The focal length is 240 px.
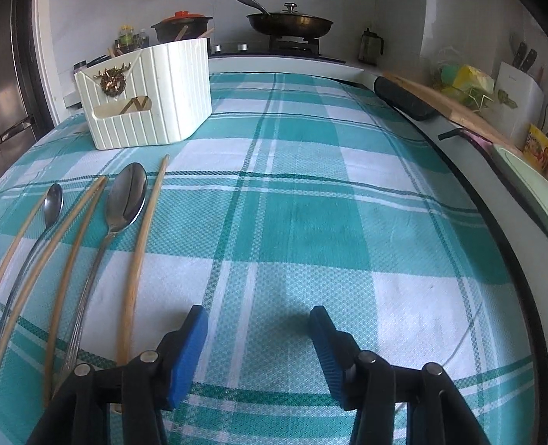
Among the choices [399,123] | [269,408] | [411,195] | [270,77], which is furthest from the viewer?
[270,77]

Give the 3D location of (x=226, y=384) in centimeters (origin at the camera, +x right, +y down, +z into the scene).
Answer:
(-2.2, 7.6, 9.2)

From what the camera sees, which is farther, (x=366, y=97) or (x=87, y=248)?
(x=366, y=97)

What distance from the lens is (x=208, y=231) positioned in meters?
0.161

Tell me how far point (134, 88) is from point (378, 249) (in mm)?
288

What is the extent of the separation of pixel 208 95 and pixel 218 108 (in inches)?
2.03

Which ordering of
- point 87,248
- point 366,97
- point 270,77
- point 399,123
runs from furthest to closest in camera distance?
point 270,77, point 366,97, point 399,123, point 87,248

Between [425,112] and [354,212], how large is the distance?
281mm

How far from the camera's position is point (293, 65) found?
572 millimetres

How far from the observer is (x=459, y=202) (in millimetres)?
215

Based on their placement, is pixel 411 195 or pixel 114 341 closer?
pixel 114 341

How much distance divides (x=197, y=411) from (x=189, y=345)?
0.131 ft

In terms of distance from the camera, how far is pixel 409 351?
0.104 metres

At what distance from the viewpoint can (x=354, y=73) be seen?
1.876 feet

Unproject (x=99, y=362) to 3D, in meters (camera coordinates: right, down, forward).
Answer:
(-0.096, 0.075, 0.088)

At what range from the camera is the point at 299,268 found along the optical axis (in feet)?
0.466

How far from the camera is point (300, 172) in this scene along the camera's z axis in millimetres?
219

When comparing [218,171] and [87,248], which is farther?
[218,171]

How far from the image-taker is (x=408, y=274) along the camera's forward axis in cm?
14.3

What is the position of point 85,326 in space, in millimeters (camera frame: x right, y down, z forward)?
(-114, 60, 101)

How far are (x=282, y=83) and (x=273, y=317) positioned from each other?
0.547 meters

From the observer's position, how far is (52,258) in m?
0.131

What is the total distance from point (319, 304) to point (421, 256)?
93 mm
